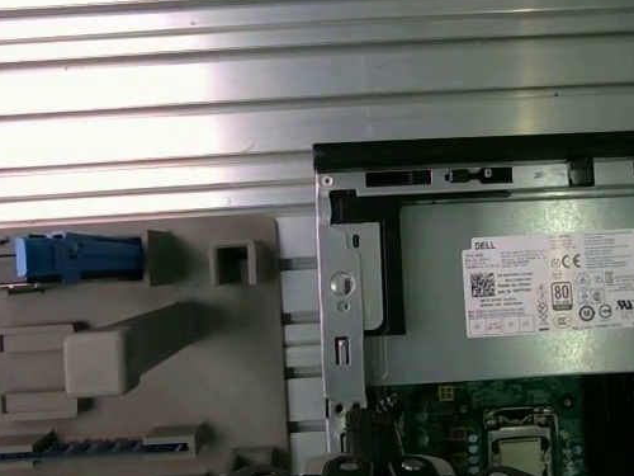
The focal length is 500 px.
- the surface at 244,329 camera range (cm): 36.7
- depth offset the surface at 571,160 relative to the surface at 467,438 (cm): -14.4
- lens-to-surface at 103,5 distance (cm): 38.1
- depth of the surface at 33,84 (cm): 38.2
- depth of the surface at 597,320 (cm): 20.8
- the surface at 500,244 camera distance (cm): 21.0
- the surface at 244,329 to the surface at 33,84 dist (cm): 24.2
